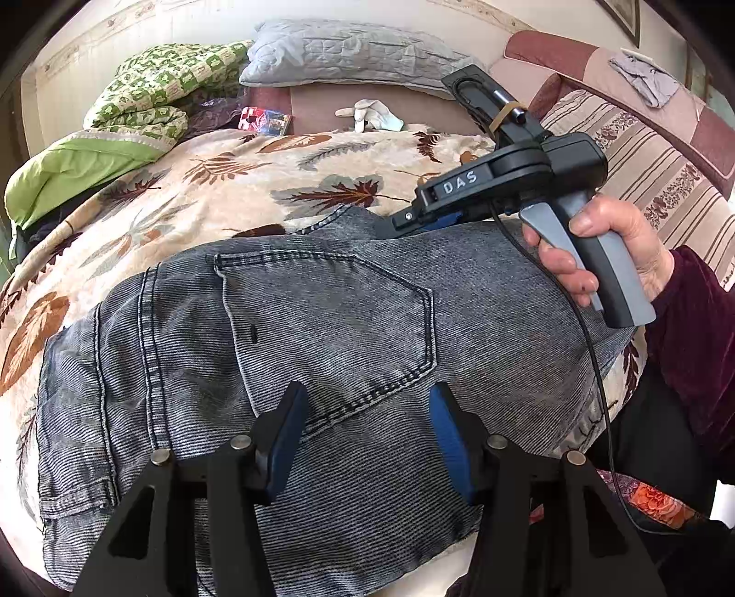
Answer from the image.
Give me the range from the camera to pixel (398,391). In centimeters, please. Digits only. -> 14
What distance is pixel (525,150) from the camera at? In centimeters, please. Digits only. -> 11
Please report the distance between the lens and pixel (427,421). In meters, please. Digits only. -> 0.12
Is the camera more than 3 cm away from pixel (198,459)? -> yes
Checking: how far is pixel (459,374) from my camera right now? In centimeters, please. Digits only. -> 15
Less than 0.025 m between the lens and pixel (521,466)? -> no
